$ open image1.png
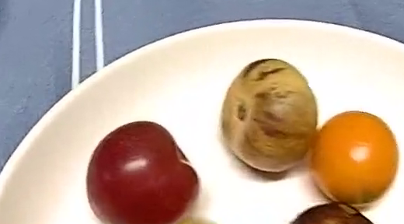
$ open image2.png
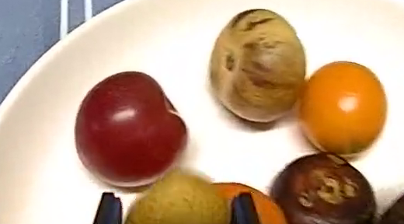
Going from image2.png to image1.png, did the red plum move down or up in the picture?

down

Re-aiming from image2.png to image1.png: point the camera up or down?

up

